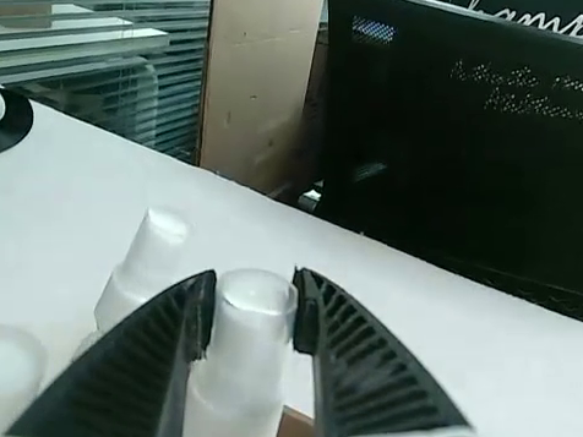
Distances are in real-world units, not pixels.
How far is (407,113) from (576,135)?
0.16 m

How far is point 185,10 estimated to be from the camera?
118.1 centimetres

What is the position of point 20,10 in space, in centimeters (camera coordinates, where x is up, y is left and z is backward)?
(33.1, 43.1, -86.4)

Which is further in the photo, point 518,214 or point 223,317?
point 518,214

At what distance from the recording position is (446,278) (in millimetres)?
461

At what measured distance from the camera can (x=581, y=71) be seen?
47.0 centimetres

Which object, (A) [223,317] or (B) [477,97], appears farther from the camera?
(B) [477,97]

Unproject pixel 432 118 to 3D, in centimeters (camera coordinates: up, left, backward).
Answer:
(10.4, -14.6, -57.2)

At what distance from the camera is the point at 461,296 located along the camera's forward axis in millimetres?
443

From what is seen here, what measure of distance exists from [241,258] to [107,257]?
100mm

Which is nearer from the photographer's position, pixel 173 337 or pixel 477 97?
pixel 173 337

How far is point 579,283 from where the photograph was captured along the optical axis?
0.57m

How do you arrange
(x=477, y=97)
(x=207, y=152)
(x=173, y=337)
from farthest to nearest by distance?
1. (x=207, y=152)
2. (x=477, y=97)
3. (x=173, y=337)

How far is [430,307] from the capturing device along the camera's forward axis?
42.1 centimetres

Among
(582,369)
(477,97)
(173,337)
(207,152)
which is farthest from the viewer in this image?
(207,152)

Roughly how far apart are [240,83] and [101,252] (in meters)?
0.87

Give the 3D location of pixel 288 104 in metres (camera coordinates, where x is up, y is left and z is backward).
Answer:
(0.299, 0.008, -1.442)

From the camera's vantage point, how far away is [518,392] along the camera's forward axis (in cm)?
35.8

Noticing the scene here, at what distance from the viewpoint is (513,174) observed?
555 mm

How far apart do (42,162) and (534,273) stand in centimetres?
50.6

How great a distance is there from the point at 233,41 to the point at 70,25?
317mm

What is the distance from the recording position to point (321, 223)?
50.6 cm

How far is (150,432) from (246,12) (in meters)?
1.14
